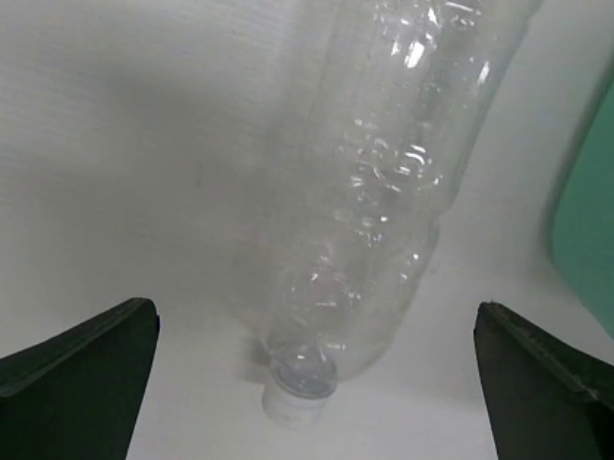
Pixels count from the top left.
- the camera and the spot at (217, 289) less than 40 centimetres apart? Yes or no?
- yes
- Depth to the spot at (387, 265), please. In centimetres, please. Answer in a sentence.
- In this image, the depth of the spot at (387, 265) is roughly 27.8 centimetres.
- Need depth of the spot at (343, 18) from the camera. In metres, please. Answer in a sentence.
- Relative to the camera, the spot at (343, 18) sits at a depth of 0.223 metres.
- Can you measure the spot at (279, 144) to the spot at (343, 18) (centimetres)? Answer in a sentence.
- Between the spot at (279, 144) and the spot at (343, 18), the distance is 5.6 centimetres.
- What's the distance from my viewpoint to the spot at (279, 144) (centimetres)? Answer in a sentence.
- Looking through the camera, the spot at (279, 144) is about 24.3 centimetres away.
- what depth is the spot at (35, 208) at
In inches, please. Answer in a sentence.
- Measured from the camera, the spot at (35, 208) is 9.5 inches away.
